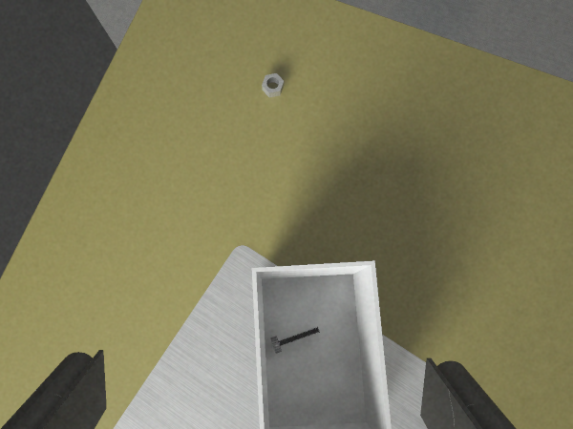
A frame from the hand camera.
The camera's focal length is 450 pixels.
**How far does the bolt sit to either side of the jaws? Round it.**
right by 2 centimetres

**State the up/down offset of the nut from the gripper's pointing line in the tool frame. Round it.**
up by 12 centimetres

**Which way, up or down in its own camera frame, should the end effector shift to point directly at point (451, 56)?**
up

